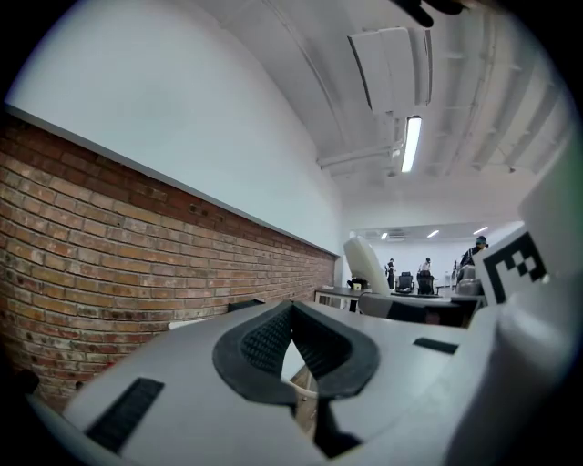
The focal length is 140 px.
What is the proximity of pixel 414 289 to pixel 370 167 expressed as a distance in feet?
15.238

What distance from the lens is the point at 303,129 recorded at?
1807 mm

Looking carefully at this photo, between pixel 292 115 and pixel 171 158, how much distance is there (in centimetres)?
174.1

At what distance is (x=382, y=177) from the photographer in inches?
112.44

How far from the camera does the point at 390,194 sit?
122.97 inches

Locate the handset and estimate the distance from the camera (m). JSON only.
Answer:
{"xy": [368, 263], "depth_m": 0.159}

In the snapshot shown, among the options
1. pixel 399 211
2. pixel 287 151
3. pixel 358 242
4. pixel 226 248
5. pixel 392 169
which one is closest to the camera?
pixel 358 242

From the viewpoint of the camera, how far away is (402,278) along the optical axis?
12.894 ft

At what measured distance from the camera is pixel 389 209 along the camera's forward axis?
3084mm

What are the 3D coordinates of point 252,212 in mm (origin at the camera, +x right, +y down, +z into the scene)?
(-265, -140, 913)

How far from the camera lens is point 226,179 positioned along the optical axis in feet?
2.414

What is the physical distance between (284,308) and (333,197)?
10.340ft

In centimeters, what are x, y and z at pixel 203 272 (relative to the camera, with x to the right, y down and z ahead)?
(-52.3, 23.7, 72.0)

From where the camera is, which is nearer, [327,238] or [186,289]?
[186,289]

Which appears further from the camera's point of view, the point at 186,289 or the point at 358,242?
the point at 186,289

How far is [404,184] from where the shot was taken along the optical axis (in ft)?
9.667

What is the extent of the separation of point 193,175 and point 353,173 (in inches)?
123.48

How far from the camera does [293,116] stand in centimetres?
154.7
